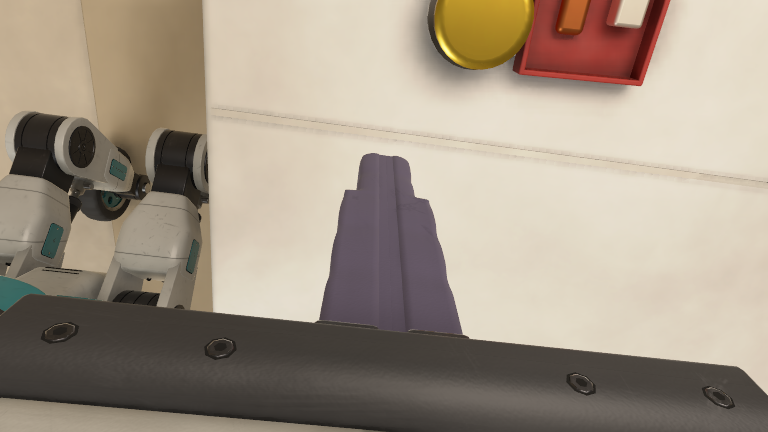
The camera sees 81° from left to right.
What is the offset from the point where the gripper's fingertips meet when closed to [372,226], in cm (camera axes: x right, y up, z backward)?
(-0.3, -2.0, 7.1)

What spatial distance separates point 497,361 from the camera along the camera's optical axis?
7.6cm

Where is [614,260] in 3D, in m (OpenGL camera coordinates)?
(0.314, -0.061, -0.615)

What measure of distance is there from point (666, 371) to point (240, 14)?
0.51 meters

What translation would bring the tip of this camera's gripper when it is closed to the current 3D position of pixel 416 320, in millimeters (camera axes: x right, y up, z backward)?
(8, -40, 108)

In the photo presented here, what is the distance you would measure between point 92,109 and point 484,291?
47.53 inches

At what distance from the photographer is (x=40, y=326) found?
69 millimetres

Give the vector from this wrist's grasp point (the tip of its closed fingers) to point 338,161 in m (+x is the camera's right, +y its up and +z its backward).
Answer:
(-0.055, 0.050, -0.343)

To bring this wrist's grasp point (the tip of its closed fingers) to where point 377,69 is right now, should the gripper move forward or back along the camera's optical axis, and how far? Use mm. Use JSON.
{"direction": "forward", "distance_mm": 296}

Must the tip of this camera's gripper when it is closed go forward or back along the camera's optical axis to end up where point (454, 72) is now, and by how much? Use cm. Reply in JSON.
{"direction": "forward", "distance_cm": 29.8}

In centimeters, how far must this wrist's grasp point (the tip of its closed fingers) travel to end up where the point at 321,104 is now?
33.9

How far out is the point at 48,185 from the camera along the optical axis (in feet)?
2.79

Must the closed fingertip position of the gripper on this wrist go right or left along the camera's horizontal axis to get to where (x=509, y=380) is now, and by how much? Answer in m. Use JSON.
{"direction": "right", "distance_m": 0.021}

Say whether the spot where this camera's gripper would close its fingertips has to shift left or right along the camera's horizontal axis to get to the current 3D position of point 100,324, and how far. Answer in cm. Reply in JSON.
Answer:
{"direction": "left", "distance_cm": 4.4}

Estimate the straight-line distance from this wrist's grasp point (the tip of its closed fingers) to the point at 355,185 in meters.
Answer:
0.36

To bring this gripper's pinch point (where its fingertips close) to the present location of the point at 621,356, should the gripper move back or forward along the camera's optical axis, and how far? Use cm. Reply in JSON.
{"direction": "back", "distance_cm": 12.6}

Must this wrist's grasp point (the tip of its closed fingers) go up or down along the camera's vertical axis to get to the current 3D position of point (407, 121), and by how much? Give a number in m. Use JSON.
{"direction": "up", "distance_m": 0.094}

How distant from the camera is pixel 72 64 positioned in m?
1.20

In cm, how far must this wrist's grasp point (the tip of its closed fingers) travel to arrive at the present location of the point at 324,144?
34.8

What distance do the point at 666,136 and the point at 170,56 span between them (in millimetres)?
1144
